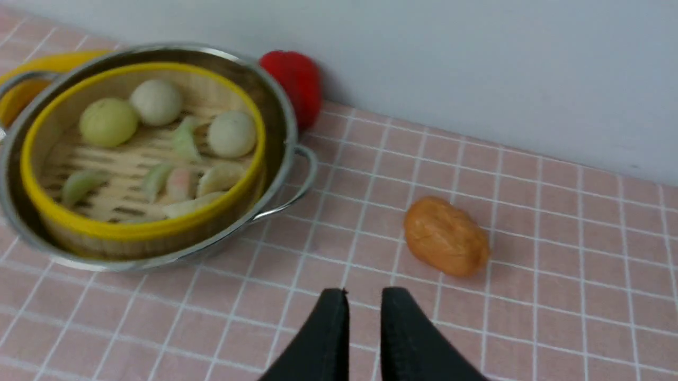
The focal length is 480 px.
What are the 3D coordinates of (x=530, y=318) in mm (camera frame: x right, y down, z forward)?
(178, 117, 473)

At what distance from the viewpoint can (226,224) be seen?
1.476 ft

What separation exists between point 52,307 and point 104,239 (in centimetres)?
10.6

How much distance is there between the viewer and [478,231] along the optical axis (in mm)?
464

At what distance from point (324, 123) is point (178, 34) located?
0.219 m

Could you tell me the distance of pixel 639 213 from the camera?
0.553 metres

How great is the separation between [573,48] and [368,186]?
24.9 cm

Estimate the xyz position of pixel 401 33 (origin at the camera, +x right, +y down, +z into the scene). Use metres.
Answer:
(0.055, -0.176, 0.511)

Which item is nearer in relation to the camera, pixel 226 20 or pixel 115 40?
pixel 226 20

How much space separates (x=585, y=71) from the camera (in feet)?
1.595

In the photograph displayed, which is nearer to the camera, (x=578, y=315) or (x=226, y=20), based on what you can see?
(x=578, y=315)

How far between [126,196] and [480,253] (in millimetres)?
353

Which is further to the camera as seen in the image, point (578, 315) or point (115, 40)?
point (115, 40)

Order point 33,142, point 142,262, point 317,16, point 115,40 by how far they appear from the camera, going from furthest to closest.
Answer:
point 115,40 → point 317,16 → point 33,142 → point 142,262

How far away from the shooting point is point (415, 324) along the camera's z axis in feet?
0.312

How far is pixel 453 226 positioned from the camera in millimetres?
460

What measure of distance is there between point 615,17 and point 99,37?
2.064ft

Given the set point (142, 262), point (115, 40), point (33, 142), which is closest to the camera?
point (142, 262)

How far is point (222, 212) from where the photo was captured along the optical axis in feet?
1.447

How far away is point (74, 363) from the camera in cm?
42.6

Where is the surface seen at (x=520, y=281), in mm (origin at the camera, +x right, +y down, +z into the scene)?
(176, 84, 496)

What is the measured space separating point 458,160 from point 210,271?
0.314 meters

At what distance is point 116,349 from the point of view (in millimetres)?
435
